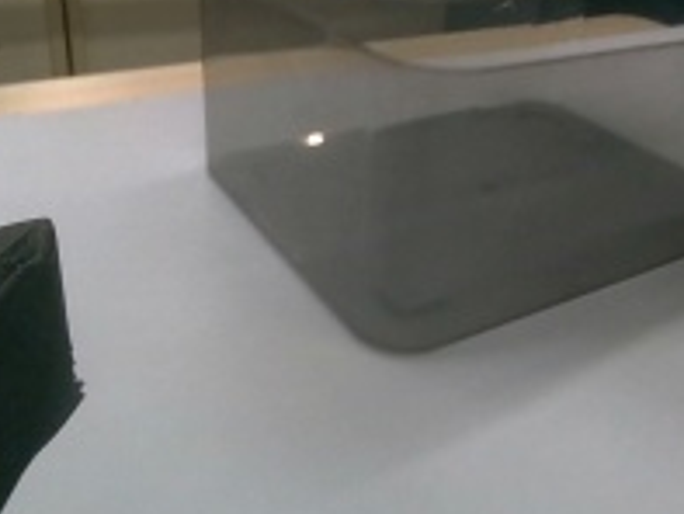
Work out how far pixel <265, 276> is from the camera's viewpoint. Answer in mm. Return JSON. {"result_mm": 278}
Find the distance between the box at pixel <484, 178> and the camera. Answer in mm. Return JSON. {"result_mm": 220}
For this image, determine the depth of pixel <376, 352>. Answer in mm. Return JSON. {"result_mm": 249}
